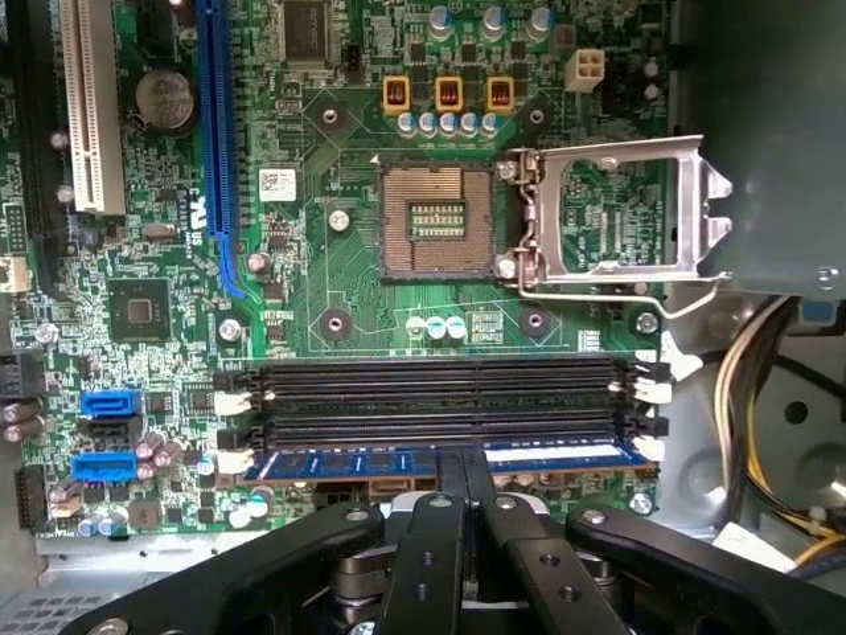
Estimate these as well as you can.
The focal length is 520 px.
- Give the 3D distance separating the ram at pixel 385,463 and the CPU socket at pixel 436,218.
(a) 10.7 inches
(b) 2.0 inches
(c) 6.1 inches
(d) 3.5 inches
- d
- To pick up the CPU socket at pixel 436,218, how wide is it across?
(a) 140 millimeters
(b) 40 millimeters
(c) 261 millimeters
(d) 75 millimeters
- b
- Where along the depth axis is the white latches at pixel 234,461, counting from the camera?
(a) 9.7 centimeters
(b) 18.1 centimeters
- b
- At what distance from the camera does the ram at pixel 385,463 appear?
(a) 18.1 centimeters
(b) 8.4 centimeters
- a
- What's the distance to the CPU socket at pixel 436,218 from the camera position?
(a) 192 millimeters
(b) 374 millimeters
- a
